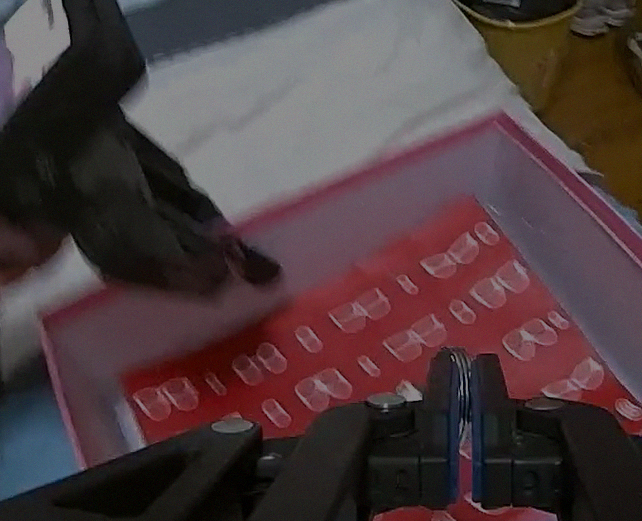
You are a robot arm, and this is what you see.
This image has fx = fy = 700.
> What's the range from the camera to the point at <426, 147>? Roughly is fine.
42 cm
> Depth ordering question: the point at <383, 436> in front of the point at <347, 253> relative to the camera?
Yes
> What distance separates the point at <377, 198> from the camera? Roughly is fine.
43 cm
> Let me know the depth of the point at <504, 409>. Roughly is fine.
10 cm
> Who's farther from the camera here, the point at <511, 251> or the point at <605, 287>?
The point at <511, 251>
